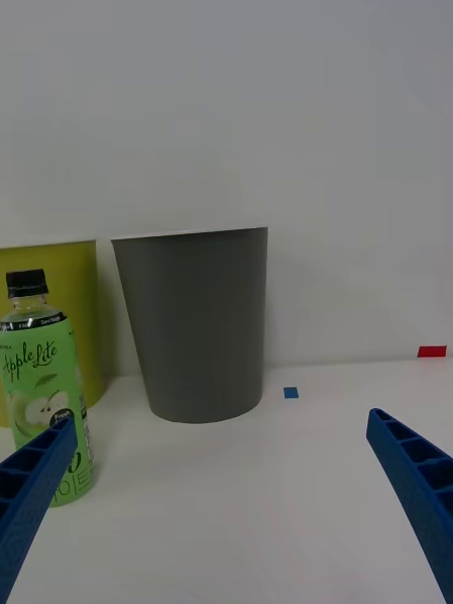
Q1. From the camera, how far is the gray bin @ (196, 325)? Give it in metres.
A1. 0.447 m

Q2. Which one is closer to the lens, the translucent green plastic bottle @ (41, 384) or the spot at (164, 64), in this image?
A2. the translucent green plastic bottle @ (41, 384)

Q3. How much distance separates the camera from the spot at (74, 285)? Give it in metres.
A3. 0.497 m

Q4. How far into the scene is the spot at (198, 497), counting from the camera? Give it in metres.
A4. 0.346 m

Q5. Find the distance between the spot at (412, 203) and the camera. Give it in metres.
A5. 0.595 m

Q6. How far into the scene is the spot at (349, 114), counting from the camera? Give it in metres.
A6. 0.566 m

Q7. How far off is the spot at (198, 497) from the translucent green plastic bottle @ (41, 384)? Give it in metres.
A7. 0.167 m

Q8. Tell me how far into the scene the spot at (65, 40) sits, measured from the camera. Give it in metres.
A8. 0.548 m

